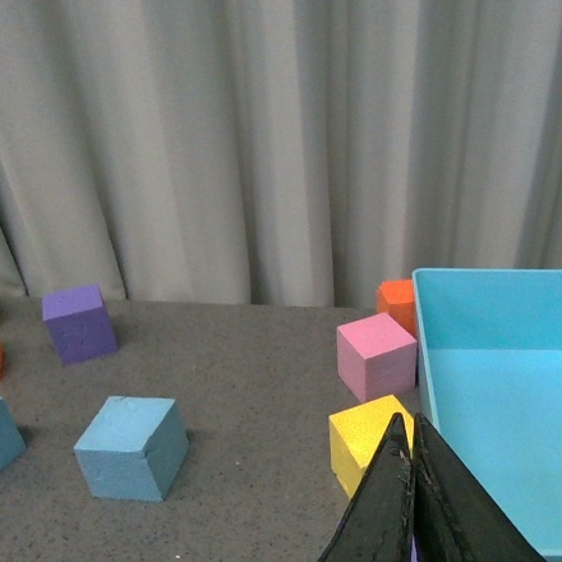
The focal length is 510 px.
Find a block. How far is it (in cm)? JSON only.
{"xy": [129, 452], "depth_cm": 37.8}
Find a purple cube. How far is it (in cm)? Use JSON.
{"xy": [75, 316], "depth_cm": 54.5}
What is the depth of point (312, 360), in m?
0.573
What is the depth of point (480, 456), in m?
0.449
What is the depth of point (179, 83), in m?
0.529
